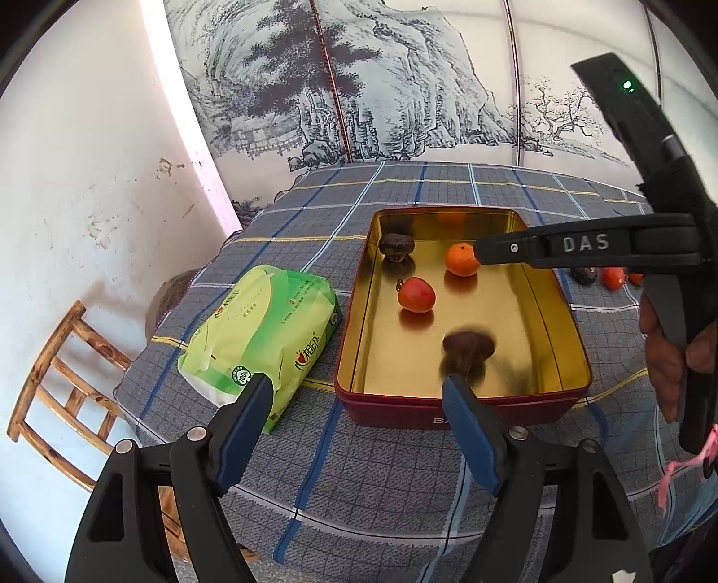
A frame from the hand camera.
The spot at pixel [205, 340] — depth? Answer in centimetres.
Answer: around 19.7 cm
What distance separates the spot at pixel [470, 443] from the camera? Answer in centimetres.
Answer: around 7.9 cm
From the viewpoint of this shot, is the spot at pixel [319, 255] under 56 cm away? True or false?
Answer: true
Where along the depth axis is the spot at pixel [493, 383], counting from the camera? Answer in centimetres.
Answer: around 19.5 cm
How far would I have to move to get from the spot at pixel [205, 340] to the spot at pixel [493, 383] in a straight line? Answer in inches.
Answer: around 9.1 in
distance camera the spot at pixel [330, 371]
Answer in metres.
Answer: around 0.231 m
